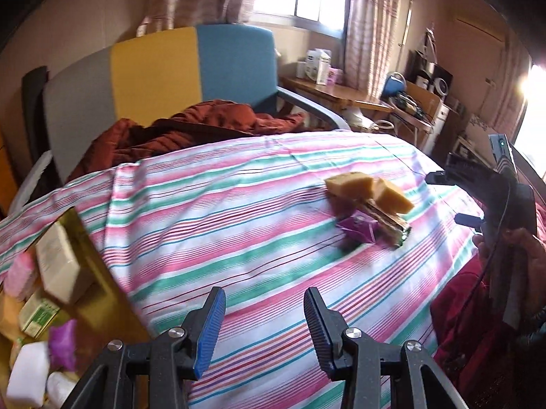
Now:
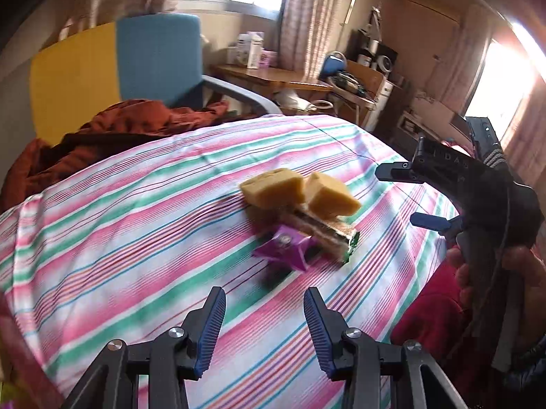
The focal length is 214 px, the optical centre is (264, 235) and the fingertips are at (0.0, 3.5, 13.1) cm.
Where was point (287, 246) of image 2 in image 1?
[361, 222]
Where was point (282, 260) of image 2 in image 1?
[358, 232]
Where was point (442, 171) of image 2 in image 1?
[464, 176]
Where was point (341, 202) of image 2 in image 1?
[400, 202]
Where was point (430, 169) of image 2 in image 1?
[456, 175]
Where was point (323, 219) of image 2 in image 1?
[385, 212]
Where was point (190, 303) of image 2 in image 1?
[287, 253]
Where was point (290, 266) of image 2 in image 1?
[364, 237]
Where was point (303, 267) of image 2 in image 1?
[372, 240]
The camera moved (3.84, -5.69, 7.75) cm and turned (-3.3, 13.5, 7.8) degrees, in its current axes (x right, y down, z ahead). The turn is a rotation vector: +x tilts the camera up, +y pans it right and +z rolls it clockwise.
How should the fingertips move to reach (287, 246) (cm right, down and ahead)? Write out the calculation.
Match in image 1: (361, 222)
Lens distortion: small
With the camera's turn undone = (361, 222) rotated by (3.3, -13.5, -7.8) degrees = (302, 202)
Shift in y = 202 - 246 = -44 px
Pixels from centre = 202 - 235 = -33 px
Depth = (focal length * move down - pixels from centre * move ahead) / shift = (214 * (-5.69) - (-33) * 7.75) / (-44) = (-1217.66 - (-255.75)) / (-44) = -961.91 / (-44) = 21.9 cm
Right of the camera = (x - centre x) * depth / focal length = (287 - 264) * 21.9 / 214 = 2.4 cm
Down from the camera = (y - centre y) * depth / focal length = (246 - 235) * 21.9 / 214 = 1.1 cm
From the fingertips = (right, down, depth) - fingertips = (2.4, 1.1, 21.9) - (0.0, 3.5, 13.1) = (2.4, -2.4, 8.8) cm
Would the fingertips close on that exact spot? no
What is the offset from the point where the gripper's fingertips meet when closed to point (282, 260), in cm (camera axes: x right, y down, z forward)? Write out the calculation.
Match in image 1: (358, 232)
Lens distortion: small
With the camera's turn undone = (358, 232) rotated by (3.3, -13.5, -7.8) degrees = (301, 212)
Shift in y = 212 - 260 = -48 px
Pixels from centre = 212 - 235 = -23 px
Depth = (focal length * move down - pixels from centre * move ahead) / shift = (214 * (-5.69) - (-23) * 7.75) / (-48) = (-1217.66 - (-178.25)) / (-48) = -1039.41 / (-48) = 21.7 cm
Right of the camera = (x - centre x) * depth / focal length = (282 - 264) * 21.7 / 214 = 1.8 cm
Down from the camera = (y - centre y) * depth / focal length = (260 - 235) * 21.7 / 214 = 2.5 cm
From the fingertips = (right, down, depth) - fingertips = (1.8, 2.5, 21.7) - (0.0, 3.5, 13.1) = (1.8, -1.0, 8.6) cm
Would the fingertips close on that exact spot? no
